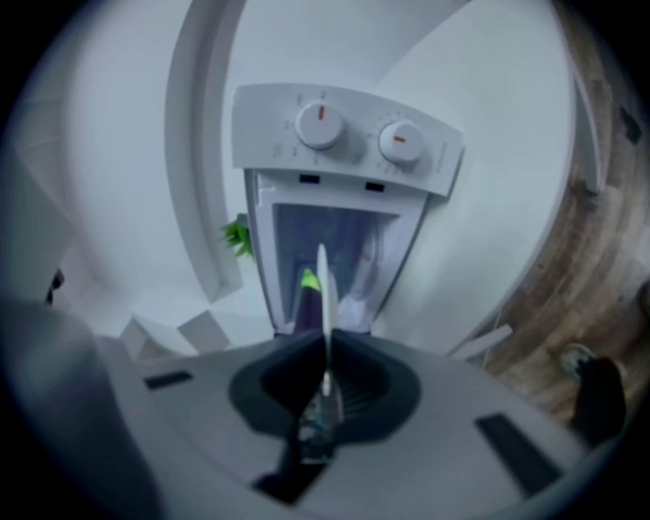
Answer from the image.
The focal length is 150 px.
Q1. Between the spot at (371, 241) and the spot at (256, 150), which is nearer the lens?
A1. The spot at (256, 150).

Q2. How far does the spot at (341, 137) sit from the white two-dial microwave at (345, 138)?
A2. 0.4 cm.

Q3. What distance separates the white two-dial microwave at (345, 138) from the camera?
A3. 11.7 cm.

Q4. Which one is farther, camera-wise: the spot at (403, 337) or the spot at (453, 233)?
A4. The spot at (403, 337).

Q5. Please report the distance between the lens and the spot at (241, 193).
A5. 58.7 cm.

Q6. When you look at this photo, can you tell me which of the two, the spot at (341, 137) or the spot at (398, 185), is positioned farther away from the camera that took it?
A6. The spot at (398, 185).

